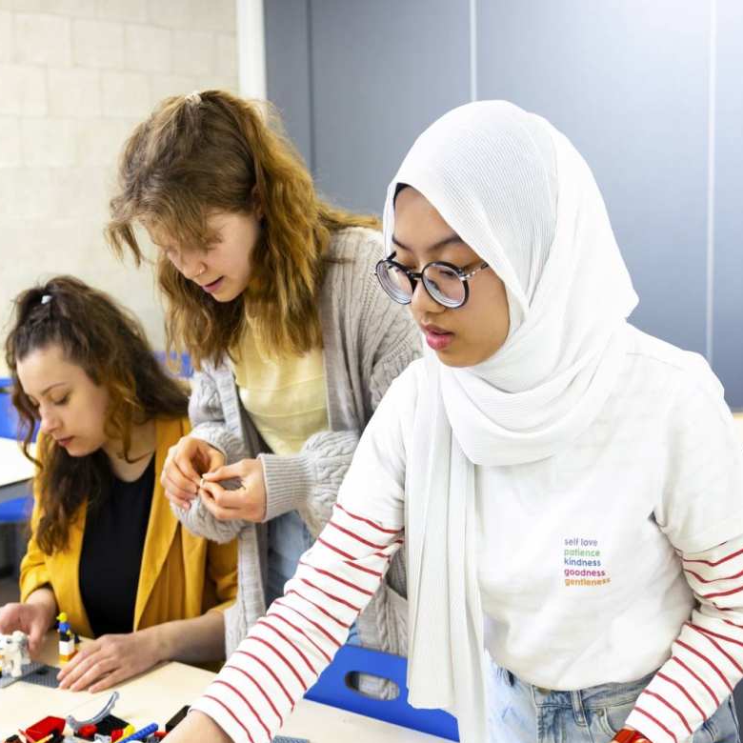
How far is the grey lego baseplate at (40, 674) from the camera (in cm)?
194.4
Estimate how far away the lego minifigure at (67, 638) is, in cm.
199.0
